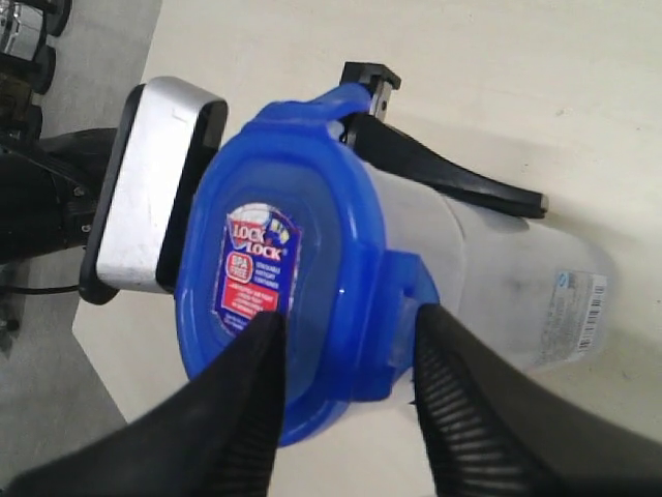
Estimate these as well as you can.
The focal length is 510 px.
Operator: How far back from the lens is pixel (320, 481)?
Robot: 31.7 centimetres
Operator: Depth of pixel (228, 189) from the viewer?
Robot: 12.6 centimetres
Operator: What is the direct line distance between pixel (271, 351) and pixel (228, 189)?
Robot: 4.6 centimetres
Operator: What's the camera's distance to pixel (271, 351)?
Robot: 9.8 centimetres
